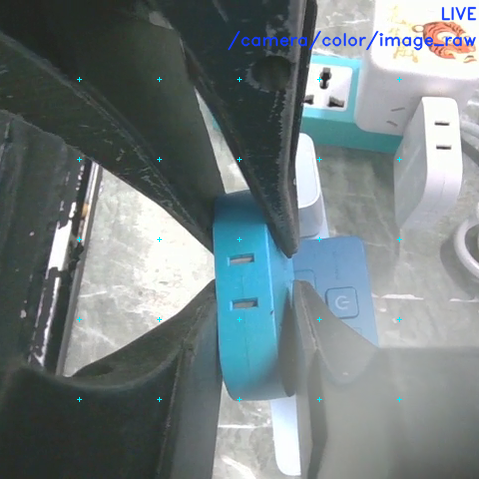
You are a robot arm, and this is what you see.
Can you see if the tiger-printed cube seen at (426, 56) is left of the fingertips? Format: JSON {"answer": false}
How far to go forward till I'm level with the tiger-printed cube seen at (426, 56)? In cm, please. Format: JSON {"answer_cm": 12.2}
